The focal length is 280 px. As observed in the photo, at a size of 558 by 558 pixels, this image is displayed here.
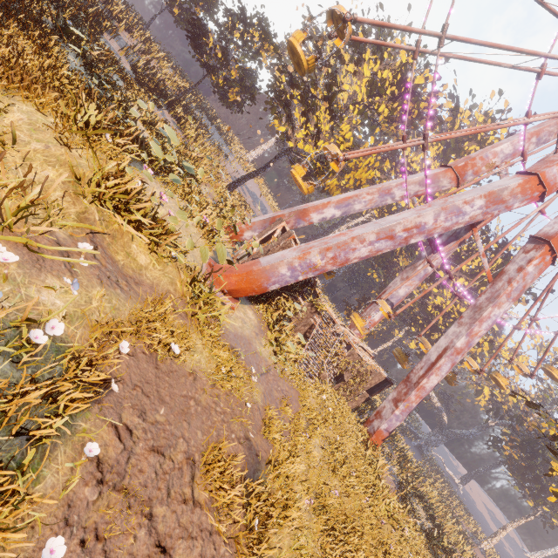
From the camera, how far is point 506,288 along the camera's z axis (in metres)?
16.0

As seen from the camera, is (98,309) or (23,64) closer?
(98,309)

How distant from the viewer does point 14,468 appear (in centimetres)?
279

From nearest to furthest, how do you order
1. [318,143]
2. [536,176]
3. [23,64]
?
[23,64], [536,176], [318,143]

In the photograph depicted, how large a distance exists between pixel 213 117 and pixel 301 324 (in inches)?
1481

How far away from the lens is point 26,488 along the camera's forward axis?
9.24ft

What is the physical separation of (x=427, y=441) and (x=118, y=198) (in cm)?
6637

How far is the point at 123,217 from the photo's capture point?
7426mm

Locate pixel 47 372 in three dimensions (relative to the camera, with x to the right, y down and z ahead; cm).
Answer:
(-300, 121, 361)

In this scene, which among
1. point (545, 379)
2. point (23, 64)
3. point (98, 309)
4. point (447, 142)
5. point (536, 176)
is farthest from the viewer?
point (545, 379)

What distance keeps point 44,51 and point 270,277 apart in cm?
1177

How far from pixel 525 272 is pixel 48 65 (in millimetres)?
23788

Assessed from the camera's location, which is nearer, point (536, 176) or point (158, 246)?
point (158, 246)

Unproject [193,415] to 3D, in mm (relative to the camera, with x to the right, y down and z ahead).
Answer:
(-1814, 2911, 5953)

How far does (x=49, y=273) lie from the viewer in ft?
14.6

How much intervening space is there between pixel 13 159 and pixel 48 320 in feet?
14.9

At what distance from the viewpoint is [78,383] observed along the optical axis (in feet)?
12.1

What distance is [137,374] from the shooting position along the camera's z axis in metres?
5.24

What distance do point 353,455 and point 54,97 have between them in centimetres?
1939

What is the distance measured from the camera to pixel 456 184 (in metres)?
19.4

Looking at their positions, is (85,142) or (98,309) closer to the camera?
(98,309)

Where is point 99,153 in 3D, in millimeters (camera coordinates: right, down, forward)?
(-5060, -3533, 7879)

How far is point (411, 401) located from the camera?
17.6 meters
